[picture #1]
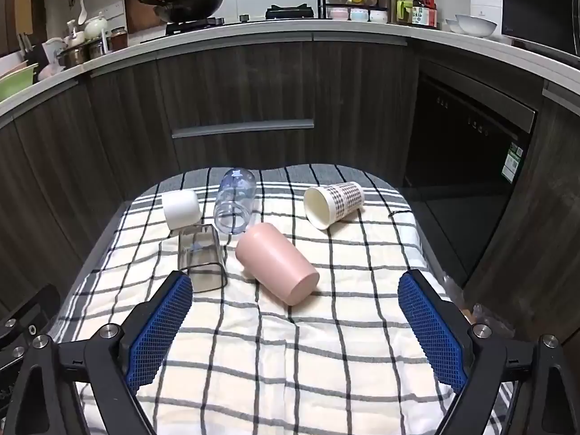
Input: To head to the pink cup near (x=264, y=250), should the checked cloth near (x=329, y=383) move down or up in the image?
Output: up
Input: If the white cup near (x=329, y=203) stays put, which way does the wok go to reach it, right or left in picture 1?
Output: right
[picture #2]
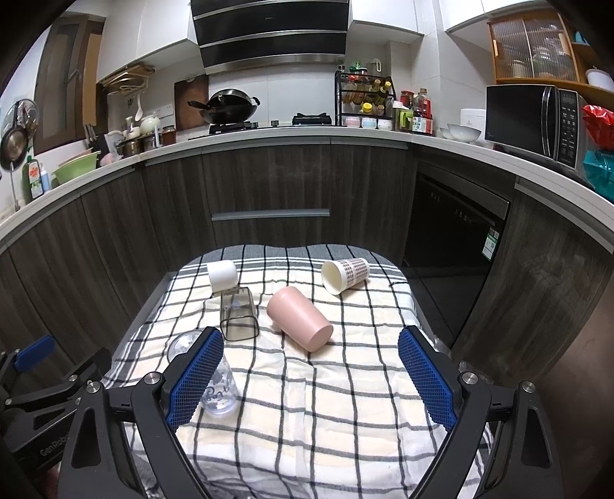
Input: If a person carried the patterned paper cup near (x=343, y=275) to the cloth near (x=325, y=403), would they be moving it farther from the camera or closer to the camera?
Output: closer
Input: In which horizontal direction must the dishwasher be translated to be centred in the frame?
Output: left
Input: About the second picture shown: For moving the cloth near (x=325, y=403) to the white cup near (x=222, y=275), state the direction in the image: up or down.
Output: up
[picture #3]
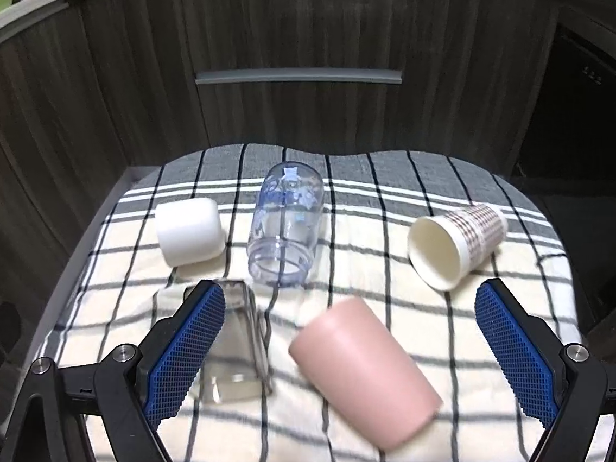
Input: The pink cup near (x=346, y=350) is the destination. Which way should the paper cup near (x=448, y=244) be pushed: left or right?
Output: left
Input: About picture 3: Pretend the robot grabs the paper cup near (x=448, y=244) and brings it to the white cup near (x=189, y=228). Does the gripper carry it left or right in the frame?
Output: left
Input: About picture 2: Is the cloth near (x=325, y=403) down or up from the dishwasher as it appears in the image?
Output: down
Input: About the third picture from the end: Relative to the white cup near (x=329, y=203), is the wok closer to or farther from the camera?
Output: farther
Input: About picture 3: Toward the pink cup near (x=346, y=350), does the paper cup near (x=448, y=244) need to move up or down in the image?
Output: down
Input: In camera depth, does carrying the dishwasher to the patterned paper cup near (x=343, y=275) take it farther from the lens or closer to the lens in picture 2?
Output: closer
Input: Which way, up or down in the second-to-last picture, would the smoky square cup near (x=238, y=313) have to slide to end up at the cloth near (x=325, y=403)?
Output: down
